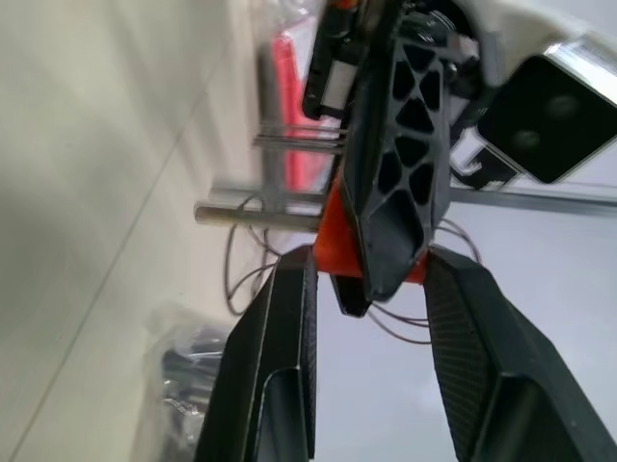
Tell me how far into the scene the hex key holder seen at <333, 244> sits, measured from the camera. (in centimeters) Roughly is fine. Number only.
9
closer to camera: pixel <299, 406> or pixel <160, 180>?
pixel <299, 406>
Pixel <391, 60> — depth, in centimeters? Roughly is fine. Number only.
10
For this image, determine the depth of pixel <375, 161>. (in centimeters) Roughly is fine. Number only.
9
